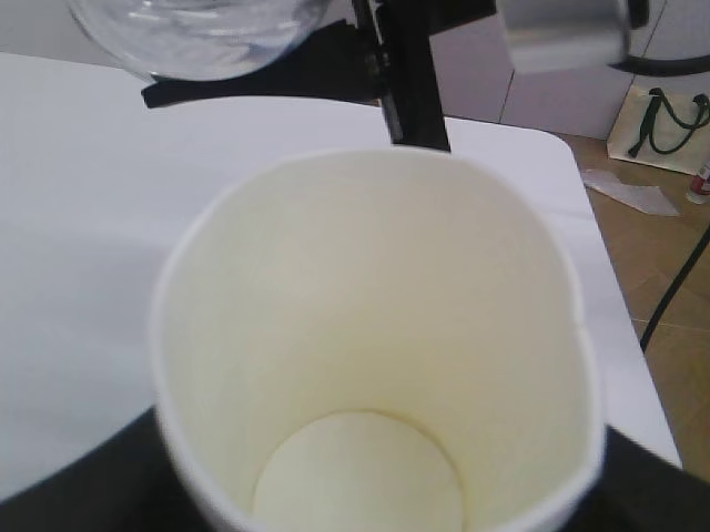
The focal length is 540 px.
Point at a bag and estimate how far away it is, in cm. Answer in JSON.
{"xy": [661, 130], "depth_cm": 197.8}
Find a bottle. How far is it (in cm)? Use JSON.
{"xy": [699, 191], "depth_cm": 185.9}
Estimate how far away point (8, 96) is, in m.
0.449
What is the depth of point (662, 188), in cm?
189.5
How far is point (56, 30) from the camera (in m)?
0.689
